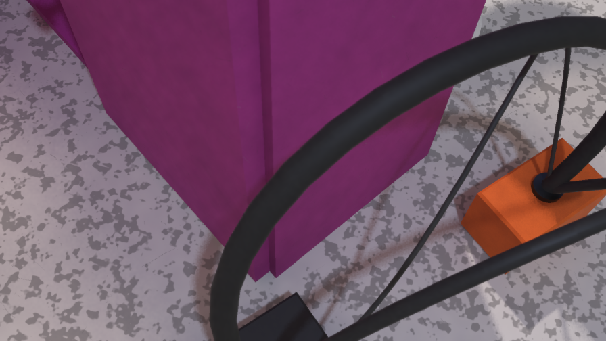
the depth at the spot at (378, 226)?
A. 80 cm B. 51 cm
B
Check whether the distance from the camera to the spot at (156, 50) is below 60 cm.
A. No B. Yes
B
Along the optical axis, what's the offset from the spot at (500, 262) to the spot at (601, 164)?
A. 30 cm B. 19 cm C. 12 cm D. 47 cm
A
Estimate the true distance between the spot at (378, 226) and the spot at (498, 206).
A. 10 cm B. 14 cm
A
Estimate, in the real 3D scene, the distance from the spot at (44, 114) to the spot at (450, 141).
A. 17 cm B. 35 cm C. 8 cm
B
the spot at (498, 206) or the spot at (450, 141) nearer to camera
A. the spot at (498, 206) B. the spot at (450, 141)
A
